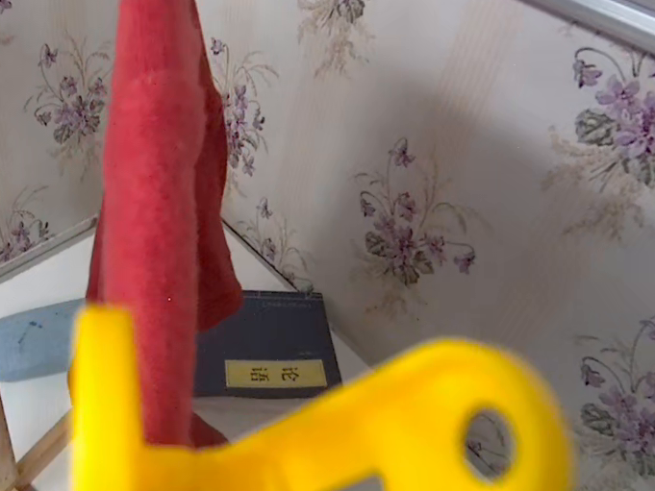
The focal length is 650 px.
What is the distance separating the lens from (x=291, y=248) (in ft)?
2.374

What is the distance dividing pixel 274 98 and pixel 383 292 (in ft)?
0.670

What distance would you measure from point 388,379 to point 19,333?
58.4 cm

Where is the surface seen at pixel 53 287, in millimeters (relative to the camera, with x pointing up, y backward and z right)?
(-42, -639, -287)

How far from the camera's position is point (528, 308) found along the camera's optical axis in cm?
57.0

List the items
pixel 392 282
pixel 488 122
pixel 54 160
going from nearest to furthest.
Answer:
1. pixel 488 122
2. pixel 392 282
3. pixel 54 160

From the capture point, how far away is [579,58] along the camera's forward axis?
18.46 inches

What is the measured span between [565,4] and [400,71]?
5.91 inches

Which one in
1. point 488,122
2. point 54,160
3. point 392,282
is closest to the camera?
point 488,122

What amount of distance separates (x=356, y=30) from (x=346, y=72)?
0.036 meters

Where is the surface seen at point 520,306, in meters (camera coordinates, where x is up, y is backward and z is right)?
(-0.045, -0.573, 0.140)

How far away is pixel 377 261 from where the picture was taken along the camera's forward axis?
0.652 meters

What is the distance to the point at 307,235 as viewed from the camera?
699 mm

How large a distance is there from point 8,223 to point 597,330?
570 millimetres

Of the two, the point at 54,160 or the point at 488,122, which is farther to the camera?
the point at 54,160

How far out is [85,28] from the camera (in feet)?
2.060

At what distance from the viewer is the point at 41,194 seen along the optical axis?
70.2cm

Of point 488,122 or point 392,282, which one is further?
point 392,282

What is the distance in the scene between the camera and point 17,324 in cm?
57.4

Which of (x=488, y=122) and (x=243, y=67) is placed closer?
(x=488, y=122)

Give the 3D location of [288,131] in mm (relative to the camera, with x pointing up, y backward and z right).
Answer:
(106, -657, -43)

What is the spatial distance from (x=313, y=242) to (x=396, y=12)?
0.242m

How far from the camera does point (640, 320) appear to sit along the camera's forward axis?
1.706ft
